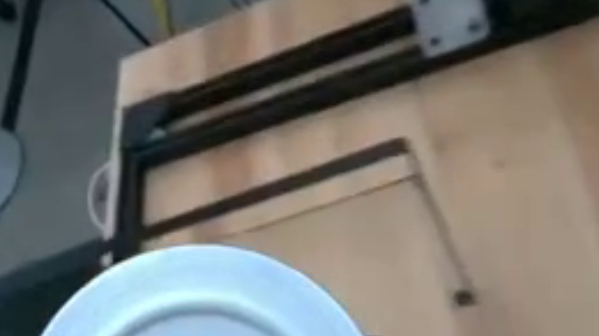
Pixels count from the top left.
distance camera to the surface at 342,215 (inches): 17.5
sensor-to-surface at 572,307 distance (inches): 20.6
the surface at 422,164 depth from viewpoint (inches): 25.1
